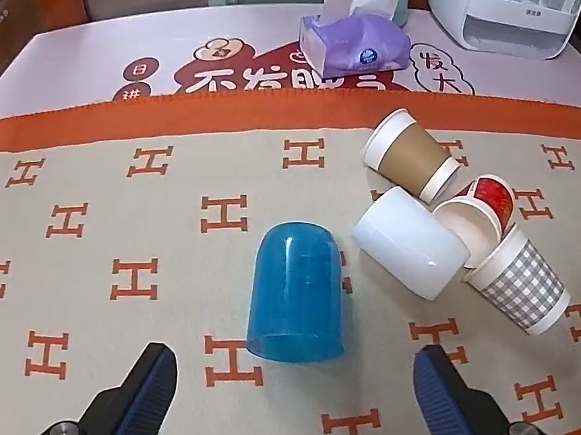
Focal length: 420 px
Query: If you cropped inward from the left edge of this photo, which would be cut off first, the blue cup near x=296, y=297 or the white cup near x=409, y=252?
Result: The blue cup
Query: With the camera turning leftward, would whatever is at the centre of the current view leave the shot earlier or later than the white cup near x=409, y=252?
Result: Later
